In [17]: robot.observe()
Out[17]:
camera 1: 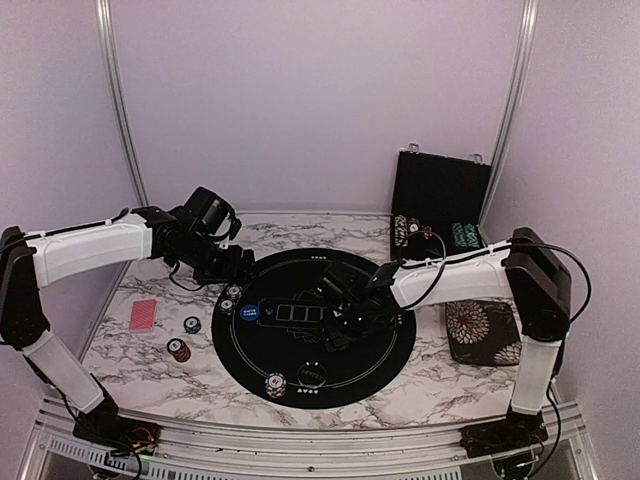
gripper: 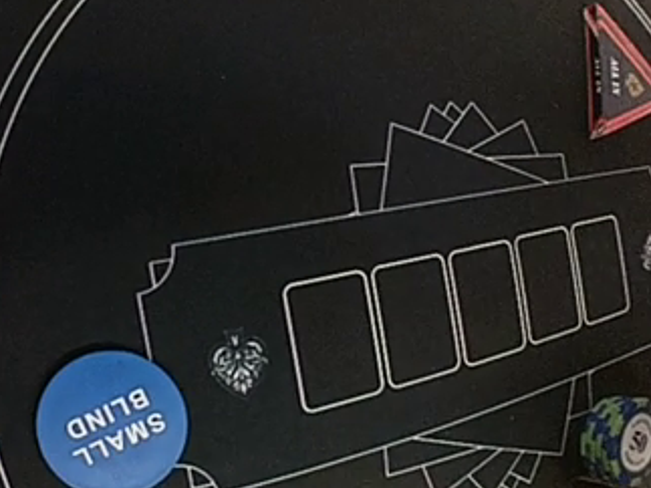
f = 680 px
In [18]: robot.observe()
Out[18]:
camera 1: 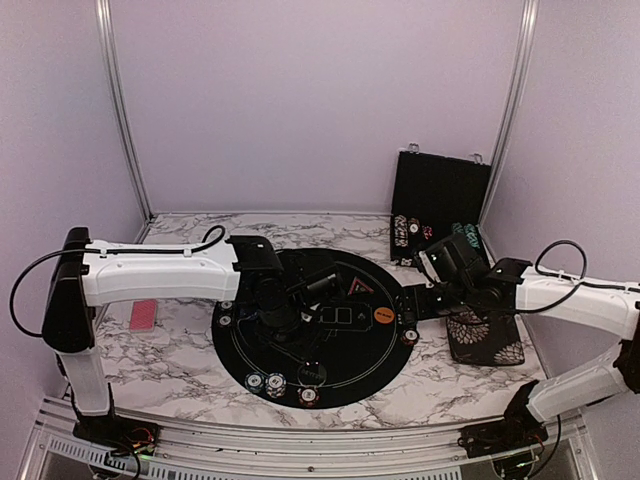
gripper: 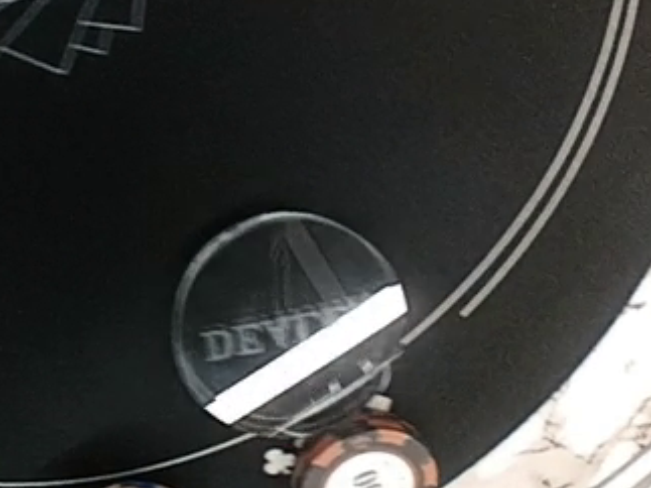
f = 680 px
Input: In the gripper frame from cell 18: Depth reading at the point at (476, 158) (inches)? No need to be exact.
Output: That's 7 in.
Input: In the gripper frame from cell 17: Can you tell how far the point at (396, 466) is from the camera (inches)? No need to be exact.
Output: About 10 in.
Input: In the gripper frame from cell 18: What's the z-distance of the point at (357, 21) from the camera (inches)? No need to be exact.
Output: Roughly 7 in from the viewpoint.
